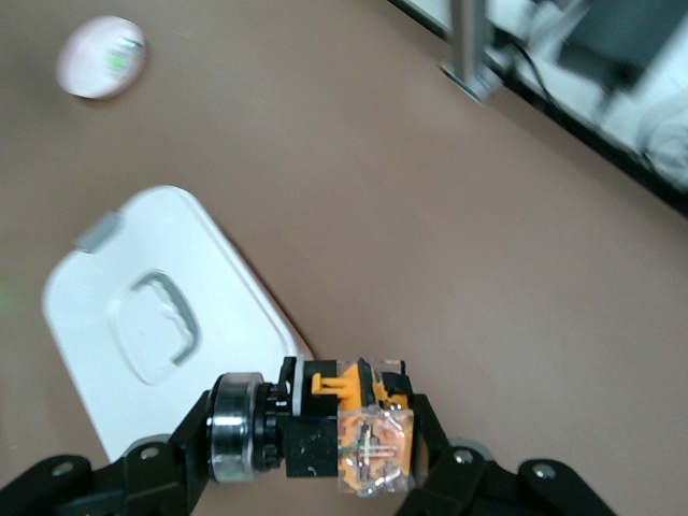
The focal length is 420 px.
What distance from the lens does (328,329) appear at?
0.577m

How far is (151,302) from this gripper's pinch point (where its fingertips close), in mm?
383

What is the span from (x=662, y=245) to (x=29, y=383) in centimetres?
95.3

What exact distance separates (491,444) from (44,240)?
0.826 meters

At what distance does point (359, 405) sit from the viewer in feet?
0.424

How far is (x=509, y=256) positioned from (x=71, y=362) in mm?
555

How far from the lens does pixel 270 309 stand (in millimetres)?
445

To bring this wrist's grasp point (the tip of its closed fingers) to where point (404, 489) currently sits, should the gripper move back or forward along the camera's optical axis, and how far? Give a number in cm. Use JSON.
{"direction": "back", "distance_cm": 3.1}

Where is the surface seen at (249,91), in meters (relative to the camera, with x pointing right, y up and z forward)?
(-0.170, 0.295, 0.728)

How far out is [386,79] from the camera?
658mm

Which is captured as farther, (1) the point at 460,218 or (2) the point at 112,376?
(1) the point at 460,218

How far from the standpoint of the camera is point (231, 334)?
1.452 feet

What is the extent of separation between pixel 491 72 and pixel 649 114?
0.211m

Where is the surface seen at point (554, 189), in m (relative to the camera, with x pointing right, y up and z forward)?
(0.272, 0.092, 0.543)

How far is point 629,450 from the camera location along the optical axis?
0.451 metres

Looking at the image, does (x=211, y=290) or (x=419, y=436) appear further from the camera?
(x=211, y=290)

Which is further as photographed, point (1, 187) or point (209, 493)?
point (1, 187)

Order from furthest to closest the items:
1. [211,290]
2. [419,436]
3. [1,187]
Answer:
[1,187], [211,290], [419,436]

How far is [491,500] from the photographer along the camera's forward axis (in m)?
0.102

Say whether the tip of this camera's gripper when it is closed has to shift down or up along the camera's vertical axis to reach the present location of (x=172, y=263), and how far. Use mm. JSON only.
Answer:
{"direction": "up", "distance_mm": 55}

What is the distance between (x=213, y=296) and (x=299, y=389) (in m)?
0.353

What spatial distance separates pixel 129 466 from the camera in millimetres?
107

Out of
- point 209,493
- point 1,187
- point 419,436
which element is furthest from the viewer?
point 1,187

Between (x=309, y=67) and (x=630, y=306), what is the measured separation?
59.5cm

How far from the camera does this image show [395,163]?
0.615 m

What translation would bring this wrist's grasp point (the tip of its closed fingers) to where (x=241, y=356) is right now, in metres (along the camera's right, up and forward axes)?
(-0.099, -0.041, 0.270)

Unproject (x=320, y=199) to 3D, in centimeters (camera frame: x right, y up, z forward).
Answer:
(-3.9, 9.2, 63.3)
